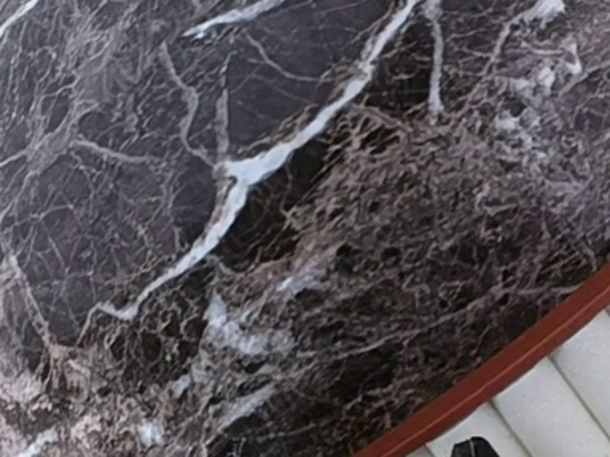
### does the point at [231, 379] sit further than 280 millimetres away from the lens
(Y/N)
N

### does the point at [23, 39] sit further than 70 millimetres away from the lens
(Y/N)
Y

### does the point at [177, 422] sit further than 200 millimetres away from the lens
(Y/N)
N

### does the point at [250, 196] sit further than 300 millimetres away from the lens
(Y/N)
N

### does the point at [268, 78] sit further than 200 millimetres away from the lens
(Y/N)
N

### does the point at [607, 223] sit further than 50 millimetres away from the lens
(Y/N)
Y

